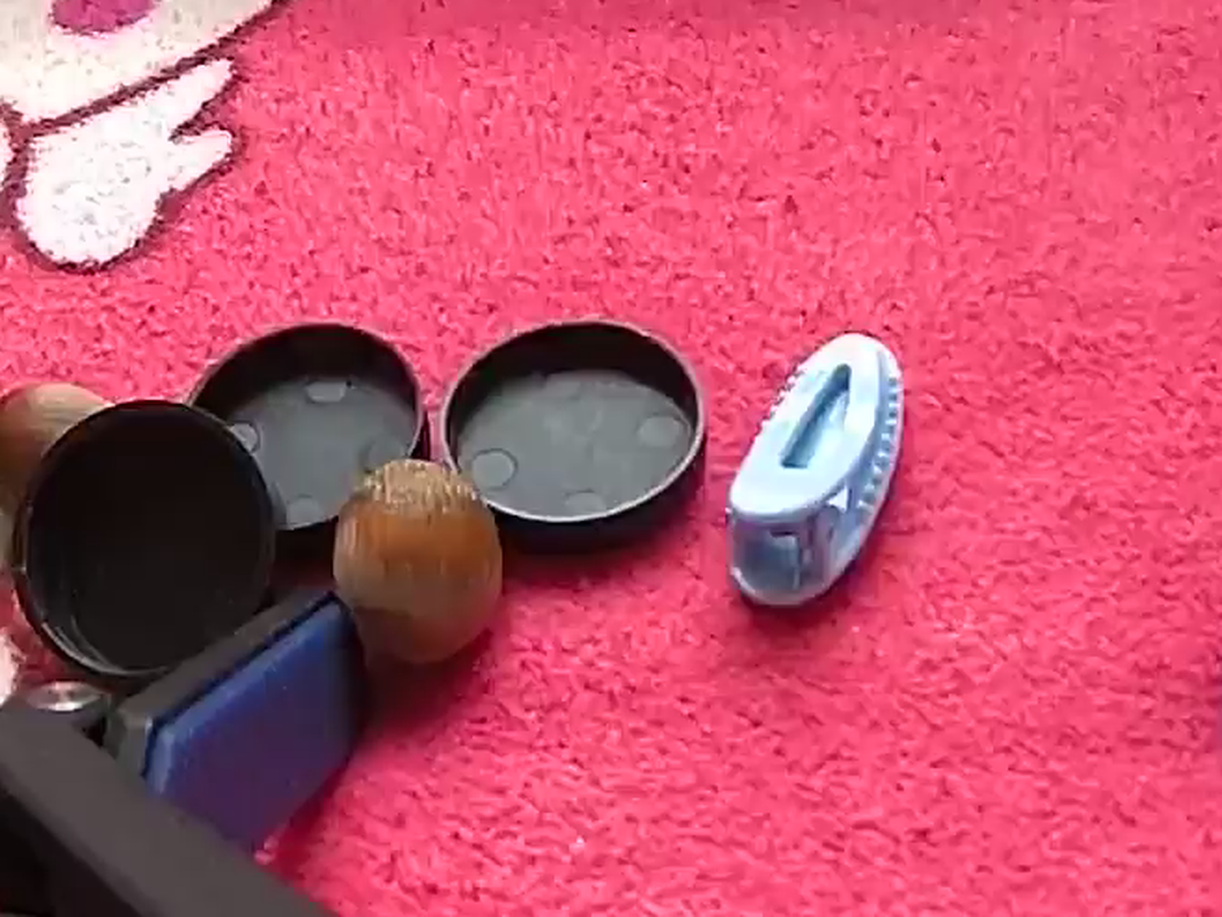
In a left-right flipped copy of this picture, which side would the light blue clip be on relative to the tilted cap at pixel x=144, y=536, right or left? left
To stack the light blue clip on top of the tilted cap at pixel x=144, y=536, which way across the picture must the light blue clip be moved, left or right? left
